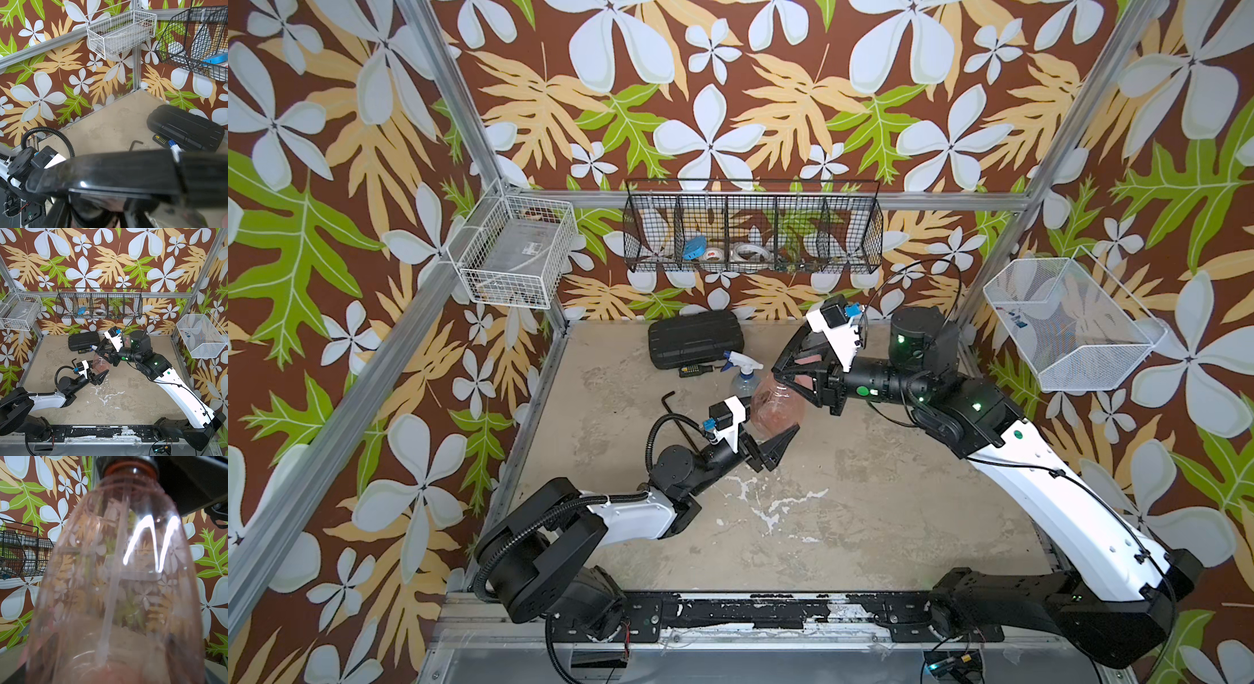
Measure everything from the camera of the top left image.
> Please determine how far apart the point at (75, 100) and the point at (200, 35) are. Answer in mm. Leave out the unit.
597
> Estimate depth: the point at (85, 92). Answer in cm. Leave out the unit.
74.1
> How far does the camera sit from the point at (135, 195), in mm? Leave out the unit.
47
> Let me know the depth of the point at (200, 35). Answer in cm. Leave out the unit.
49.8
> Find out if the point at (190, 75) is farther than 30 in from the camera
no
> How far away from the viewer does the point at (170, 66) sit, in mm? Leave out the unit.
666
